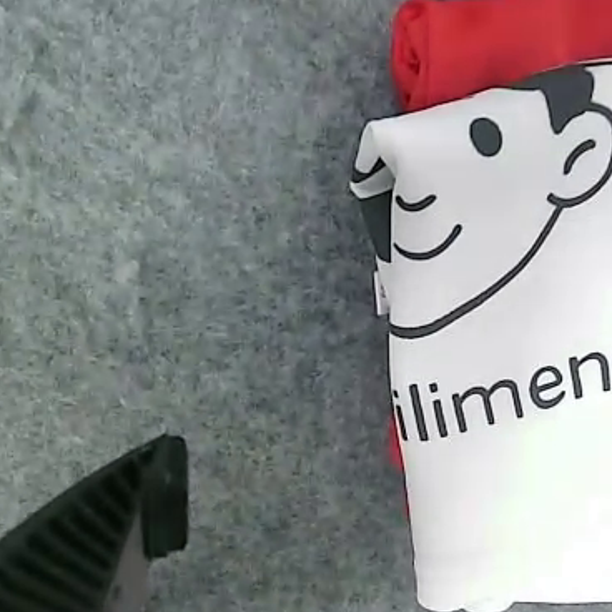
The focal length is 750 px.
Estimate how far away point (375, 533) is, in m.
0.273
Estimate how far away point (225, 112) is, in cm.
24.5
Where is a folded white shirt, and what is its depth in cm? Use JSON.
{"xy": [559, 355], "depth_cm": 22.3}
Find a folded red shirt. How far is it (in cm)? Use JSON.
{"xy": [528, 22], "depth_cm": 22.5}
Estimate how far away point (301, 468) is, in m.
0.267
